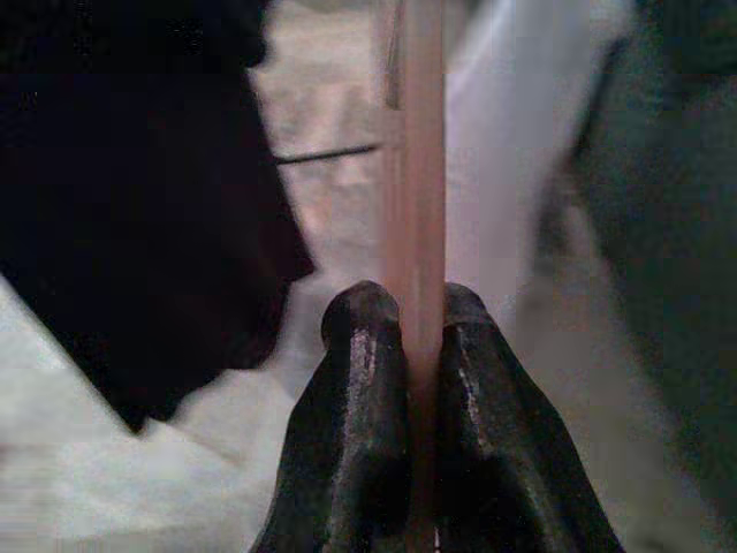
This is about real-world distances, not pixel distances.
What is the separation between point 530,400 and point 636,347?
847mm

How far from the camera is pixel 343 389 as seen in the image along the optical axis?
2.44 inches

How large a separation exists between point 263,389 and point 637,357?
642mm

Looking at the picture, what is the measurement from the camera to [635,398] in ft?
2.63

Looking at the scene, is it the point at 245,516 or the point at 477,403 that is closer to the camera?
the point at 477,403

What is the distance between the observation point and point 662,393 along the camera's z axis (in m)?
0.76

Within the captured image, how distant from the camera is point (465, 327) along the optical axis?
7.1cm

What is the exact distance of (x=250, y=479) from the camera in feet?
2.41

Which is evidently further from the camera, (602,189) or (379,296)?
(602,189)

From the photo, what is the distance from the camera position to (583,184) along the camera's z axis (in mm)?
822

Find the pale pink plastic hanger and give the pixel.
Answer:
(413, 174)

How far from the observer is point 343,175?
106.5cm

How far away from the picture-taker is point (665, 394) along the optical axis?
0.75 metres

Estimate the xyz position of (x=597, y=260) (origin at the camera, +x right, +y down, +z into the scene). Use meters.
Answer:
(0.431, -0.015, 0.883)

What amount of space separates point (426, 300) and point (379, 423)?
2.0cm

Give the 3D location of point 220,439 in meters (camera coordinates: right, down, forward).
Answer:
(-0.241, 0.279, 0.769)

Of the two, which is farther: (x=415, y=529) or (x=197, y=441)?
(x=197, y=441)
